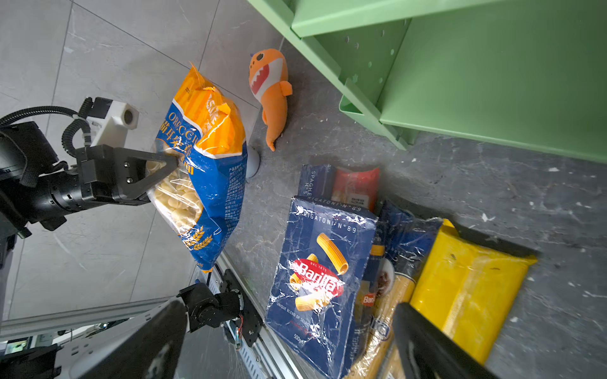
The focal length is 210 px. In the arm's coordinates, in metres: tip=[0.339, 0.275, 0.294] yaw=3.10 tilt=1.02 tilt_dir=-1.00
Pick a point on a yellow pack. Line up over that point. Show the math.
Yellow pack: at (467, 278)
Going straight down, the gripper lands at: (423, 276)
Error right in the image ≈ 0.044 m
Error up in the image ≈ 0.000 m
Image right, in the arm's axes = (cos(yaw), sin(yaw)) = (cos(3.10), sin(3.10)) = (-0.999, 0.042)
Image up, in the arm's axes = (-sin(yaw), cos(yaw)) = (-0.042, -0.999)
Move = error right × image right + error up × image up = 0.044 × (-0.999, 0.042) + 0.000 × (-0.042, -0.999) = (-0.044, 0.002) m
Target = tip + move = (0.339, 0.275) + (-0.044, 0.002) = (0.295, 0.277) m
Length of the move = √((-0.044)² + 0.002²) = 0.044 m
Lined up already (within 0.02 m)? 0.044 ≥ 0.02, so no
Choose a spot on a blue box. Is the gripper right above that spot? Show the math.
Blue box: at (315, 262)
Going straight down, the gripper lands at: (423, 276)
Error right in the image ≈ -0.126 m
Error up in the image ≈ 0.017 m
Image right, in the arm's axes = (cos(yaw), sin(yaw)) = (cos(3.10), sin(3.10)) = (-0.999, 0.042)
Image up, in the arm's axes = (-sin(yaw), cos(yaw)) = (-0.042, -0.999)
Move = error right × image right + error up × image up = -0.126 × (-0.999, 0.042) + 0.017 × (-0.042, -0.999) = (0.125, -0.022) m
Target = tip + move = (0.339, 0.275) + (0.125, -0.022) = (0.464, 0.253) m
Length of the move = √(0.125² + (-0.022)²) = 0.127 m
Lined up (within 0.02 m)? 0.127 ≥ 0.02, so no
